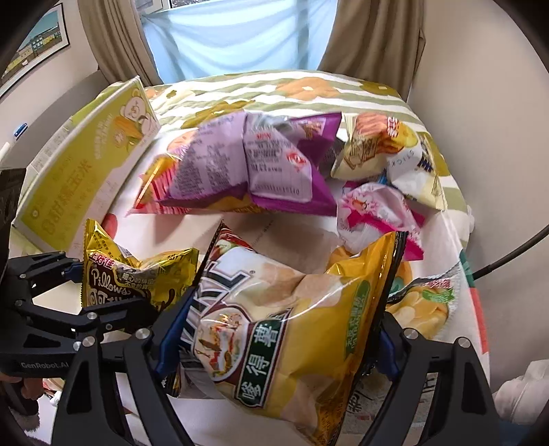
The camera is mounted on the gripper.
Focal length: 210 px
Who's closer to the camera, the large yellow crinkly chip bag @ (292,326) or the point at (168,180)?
the large yellow crinkly chip bag @ (292,326)
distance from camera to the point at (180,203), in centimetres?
about 14.4 cm
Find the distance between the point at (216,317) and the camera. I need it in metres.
about 0.079 m
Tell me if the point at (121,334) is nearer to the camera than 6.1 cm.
no
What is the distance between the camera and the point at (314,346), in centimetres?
about 6.8 cm
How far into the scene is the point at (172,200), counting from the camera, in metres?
about 0.141 m
